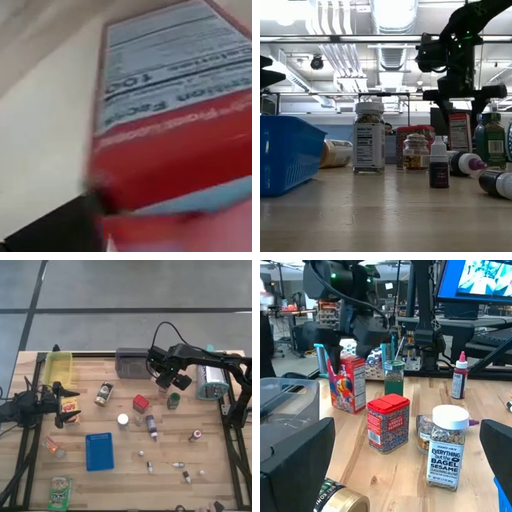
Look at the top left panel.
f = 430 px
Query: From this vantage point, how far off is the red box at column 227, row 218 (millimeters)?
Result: The depth is 59 millimeters.
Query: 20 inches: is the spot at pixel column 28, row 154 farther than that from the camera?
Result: No
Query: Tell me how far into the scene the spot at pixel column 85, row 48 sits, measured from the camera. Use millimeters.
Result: I'd say 176 millimeters.
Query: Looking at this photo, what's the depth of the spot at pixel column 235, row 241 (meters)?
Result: It's roughly 0.06 meters from the lens.
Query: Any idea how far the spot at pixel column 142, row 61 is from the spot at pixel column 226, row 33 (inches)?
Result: I get 1 inch.
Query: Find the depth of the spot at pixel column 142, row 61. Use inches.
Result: I'd estimate 4 inches.
